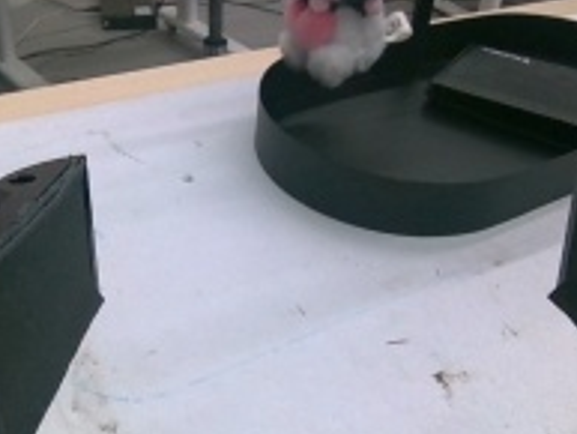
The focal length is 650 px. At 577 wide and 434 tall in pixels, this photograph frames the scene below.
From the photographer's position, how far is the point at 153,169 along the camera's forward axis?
1.072ft

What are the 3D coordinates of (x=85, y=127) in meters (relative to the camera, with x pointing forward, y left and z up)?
(0.355, 0.113, 0.050)

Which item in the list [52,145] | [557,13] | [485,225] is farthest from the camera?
[557,13]

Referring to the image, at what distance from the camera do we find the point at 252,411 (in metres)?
0.218

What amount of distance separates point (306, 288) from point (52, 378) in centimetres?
18.4

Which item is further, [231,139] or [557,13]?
[557,13]

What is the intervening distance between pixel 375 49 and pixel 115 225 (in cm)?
17.4

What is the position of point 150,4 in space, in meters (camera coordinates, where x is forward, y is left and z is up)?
(2.130, 0.461, 0.711)

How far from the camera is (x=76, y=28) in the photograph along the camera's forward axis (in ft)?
6.715

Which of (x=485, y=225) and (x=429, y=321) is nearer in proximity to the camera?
(x=429, y=321)

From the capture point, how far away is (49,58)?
1.855m

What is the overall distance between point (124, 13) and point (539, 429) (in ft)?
6.915

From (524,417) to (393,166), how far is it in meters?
0.158

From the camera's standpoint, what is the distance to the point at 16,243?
7.7cm

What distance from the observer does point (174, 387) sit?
22.2 cm

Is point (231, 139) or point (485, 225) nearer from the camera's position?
point (485, 225)

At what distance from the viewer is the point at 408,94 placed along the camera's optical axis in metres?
0.418

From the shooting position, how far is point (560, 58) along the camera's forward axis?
0.478 m

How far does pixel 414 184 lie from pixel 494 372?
85 millimetres

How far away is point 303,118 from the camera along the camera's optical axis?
379 mm

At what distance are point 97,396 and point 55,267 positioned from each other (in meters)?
0.143

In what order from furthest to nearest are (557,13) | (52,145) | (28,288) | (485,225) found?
(557,13)
(52,145)
(485,225)
(28,288)

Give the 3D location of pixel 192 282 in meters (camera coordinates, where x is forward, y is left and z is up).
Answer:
(0.263, 0.039, -0.026)
